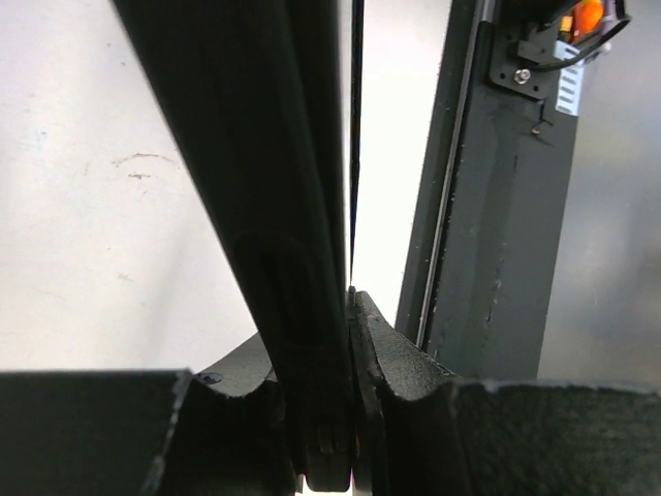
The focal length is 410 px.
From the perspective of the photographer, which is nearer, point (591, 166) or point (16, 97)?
point (16, 97)

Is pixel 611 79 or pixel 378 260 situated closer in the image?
pixel 378 260

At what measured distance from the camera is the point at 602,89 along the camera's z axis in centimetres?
42.2

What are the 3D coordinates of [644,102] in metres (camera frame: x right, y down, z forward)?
(0.342, -0.163, 0.437)

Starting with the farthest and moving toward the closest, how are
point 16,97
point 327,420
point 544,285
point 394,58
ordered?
point 544,285, point 394,58, point 16,97, point 327,420

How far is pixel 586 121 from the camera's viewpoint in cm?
41.6

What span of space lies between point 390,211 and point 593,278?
23.7 cm

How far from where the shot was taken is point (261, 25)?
0.124 feet

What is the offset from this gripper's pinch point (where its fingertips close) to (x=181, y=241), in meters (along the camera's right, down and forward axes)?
(-0.117, -0.026, 0.165)

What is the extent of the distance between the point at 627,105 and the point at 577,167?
9.7cm

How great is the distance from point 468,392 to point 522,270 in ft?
1.316

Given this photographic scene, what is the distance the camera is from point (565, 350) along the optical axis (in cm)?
40.8

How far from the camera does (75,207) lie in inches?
11.68

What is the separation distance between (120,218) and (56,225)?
4.4cm

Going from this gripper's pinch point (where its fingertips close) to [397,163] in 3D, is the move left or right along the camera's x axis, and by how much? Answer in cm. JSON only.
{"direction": "right", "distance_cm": 5.9}

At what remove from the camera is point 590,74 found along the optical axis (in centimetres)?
41.8

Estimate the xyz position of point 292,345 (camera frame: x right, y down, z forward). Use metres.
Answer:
(-0.007, 0.016, 0.070)

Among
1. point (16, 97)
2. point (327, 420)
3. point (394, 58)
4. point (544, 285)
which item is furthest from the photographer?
point (544, 285)

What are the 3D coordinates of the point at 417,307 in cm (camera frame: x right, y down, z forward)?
(7.9, 5.1, 37.2)

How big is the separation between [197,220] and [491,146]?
0.278m

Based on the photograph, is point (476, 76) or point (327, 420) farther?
point (476, 76)

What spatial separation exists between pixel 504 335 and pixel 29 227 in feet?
1.344

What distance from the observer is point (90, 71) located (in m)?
0.301

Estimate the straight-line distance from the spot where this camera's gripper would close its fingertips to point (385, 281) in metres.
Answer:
0.214

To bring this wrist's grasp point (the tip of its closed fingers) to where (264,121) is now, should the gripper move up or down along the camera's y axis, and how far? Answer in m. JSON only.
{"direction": "up", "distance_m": 0.032}

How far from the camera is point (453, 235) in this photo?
0.377 m

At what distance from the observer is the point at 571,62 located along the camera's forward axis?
1.331 ft
